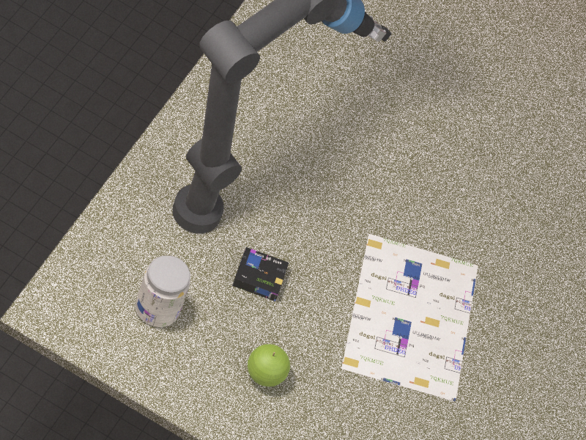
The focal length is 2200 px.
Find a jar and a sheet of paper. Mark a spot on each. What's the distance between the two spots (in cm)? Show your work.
Jar: at (162, 291), depth ≈ 372.0 cm
Sheet of paper: at (410, 317), depth ≈ 394.5 cm
Gap in the image plane ≈ 43.4 cm
Depth gap = 394.5 - 372.0 = 22.5 cm
Distance = √(gap in the image plane² + depth gap²) = √(43.4² + 22.5²) = 48.9 cm
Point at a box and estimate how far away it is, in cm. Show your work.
Position in the image: (260, 273)
Edges: (238, 266), (282, 282)
Size in pixels = √((282 - 238)² + (282 - 266)²) = 47 px
Real size ≈ 8.2 cm
Depth = focal length × real size / size in pixels = 2200 × 8.2 / 47 = 383.8 cm
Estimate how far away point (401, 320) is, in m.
3.94
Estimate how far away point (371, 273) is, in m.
3.98
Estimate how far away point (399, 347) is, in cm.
390.5
